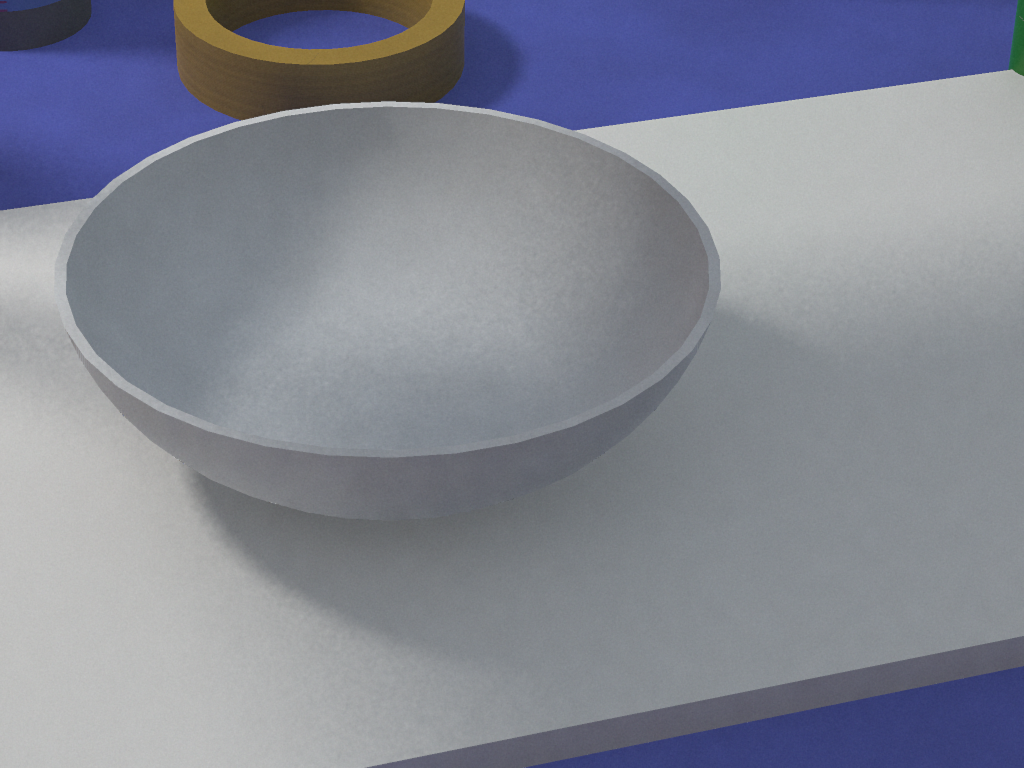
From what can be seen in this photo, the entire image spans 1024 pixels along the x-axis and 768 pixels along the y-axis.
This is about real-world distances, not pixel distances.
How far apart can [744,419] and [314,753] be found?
0.171 meters

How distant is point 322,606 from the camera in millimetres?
639

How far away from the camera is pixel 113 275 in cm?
69.8

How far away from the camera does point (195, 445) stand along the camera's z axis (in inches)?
24.49

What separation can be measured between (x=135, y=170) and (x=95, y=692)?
0.536 feet

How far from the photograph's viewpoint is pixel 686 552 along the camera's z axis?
0.659 m

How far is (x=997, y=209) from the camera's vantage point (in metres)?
0.800

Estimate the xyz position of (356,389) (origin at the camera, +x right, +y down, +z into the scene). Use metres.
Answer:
(-0.042, 0.001, 0.708)

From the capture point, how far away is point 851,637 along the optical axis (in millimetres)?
633

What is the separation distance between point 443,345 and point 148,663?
0.147 meters

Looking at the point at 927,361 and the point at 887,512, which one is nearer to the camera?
the point at 887,512

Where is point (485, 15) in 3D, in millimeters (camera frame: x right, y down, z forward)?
(-9, -129, 923)

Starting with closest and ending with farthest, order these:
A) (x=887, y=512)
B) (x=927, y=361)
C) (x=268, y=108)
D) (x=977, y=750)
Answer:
(x=977, y=750)
(x=887, y=512)
(x=927, y=361)
(x=268, y=108)

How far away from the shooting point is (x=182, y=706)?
60.9cm

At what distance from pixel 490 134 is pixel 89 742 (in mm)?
228

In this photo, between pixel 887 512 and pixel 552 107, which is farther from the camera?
pixel 552 107

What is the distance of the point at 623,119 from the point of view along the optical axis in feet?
2.830

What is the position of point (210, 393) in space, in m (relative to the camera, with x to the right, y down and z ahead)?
(-0.080, 0.003, 0.701)

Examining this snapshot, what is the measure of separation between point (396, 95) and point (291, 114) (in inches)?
4.75

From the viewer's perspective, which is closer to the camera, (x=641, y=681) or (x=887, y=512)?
(x=641, y=681)

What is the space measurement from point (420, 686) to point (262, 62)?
0.291m

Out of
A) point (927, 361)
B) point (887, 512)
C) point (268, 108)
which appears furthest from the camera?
point (268, 108)

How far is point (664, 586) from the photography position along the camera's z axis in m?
0.648
